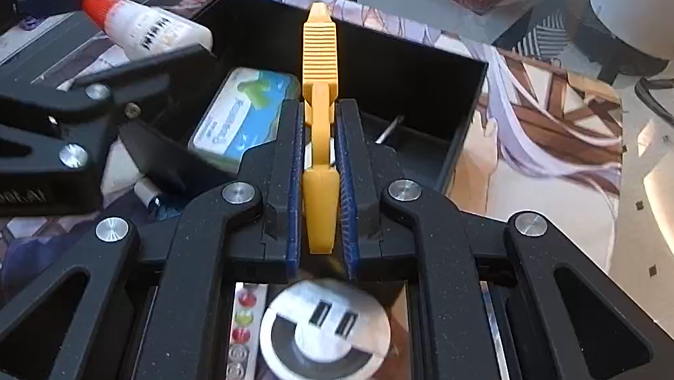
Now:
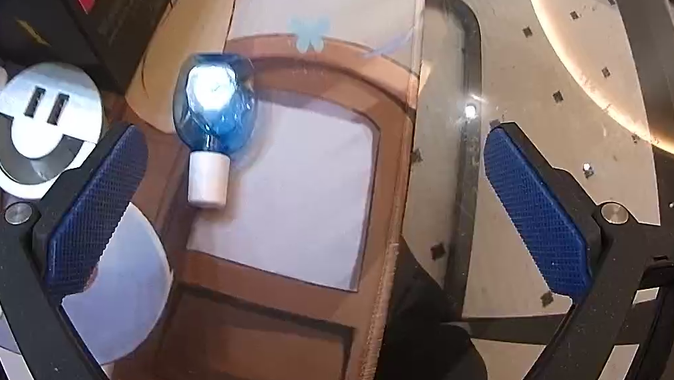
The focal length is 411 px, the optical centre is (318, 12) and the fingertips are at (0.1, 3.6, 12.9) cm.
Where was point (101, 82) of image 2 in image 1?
[385, 305]
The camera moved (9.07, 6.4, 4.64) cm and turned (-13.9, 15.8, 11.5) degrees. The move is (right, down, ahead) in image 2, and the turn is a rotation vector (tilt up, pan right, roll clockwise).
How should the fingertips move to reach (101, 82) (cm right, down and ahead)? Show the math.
Match in image 1: (385, 305)
Lens distortion: too large to triangulate
Depth by eye ≈ 15.0 cm
Right of the camera ≈ -8.9 cm
Down from the camera ≈ 2.9 cm
Offset = (right, down, depth) − fingertips = (-8.9, 2.9, 15.0) − (0.1, 3.6, 12.9) = (-9.0, -0.7, 2.1) cm
Would the fingertips close on that exact spot? no
